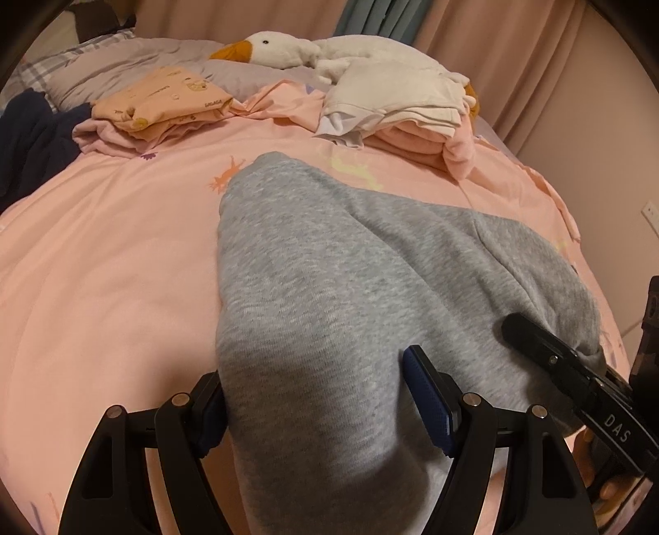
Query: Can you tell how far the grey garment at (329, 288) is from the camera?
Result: Roughly 11.3 centimetres from the viewpoint.
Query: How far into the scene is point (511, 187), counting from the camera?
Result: Close to 46.3 centimetres.
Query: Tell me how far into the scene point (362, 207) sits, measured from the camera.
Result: I'd estimate 16.0 centimetres.
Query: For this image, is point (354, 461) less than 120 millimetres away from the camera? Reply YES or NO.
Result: YES.
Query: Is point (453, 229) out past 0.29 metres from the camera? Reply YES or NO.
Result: NO.
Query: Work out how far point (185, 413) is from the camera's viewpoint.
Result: Maybe 6.5 centimetres.
